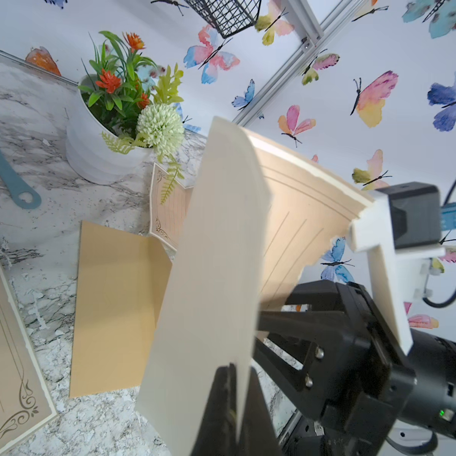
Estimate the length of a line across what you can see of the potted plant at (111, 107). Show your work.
Real size ≈ 13.5 cm
Edges: (75, 105), (178, 113)
Size in the image = √((178 − 75)² + (113 − 105)²) = 103 px
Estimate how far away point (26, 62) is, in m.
0.457
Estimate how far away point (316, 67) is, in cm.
72.3
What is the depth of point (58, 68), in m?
0.502
